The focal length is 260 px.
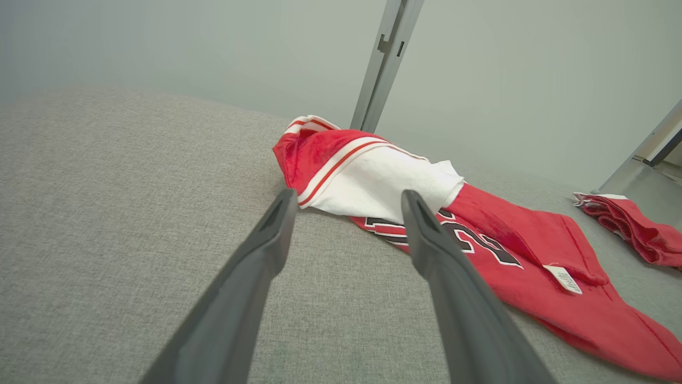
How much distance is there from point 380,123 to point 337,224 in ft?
1.86

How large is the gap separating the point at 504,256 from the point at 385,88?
1.838 feet

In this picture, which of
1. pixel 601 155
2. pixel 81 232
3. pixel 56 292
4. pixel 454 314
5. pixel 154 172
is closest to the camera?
pixel 454 314

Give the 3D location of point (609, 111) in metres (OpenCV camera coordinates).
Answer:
(0.852, -0.229, 0.783)

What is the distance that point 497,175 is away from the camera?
1.475 ft

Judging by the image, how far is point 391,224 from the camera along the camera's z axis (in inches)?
9.37

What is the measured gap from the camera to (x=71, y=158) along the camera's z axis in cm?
22.5

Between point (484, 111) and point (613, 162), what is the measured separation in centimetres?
61.5

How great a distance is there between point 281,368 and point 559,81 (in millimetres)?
958

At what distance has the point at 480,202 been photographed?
0.991 ft

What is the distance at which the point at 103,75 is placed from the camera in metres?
0.61

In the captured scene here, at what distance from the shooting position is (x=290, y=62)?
2.082 feet

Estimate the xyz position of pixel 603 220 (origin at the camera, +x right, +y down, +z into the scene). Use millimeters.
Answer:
(432, 62, 407)

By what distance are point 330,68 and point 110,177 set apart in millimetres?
545

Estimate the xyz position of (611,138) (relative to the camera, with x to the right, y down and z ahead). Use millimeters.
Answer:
(926, -153, 844)

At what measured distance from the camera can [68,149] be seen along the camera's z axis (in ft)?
0.77

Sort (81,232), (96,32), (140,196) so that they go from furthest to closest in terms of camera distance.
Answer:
(96,32), (140,196), (81,232)

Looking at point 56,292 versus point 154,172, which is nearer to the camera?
point 56,292

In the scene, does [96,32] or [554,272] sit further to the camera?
[96,32]

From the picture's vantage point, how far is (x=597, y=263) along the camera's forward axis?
0.28 m

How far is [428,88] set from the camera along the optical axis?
27.73 inches

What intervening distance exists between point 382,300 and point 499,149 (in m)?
0.83

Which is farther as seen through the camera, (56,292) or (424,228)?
(56,292)
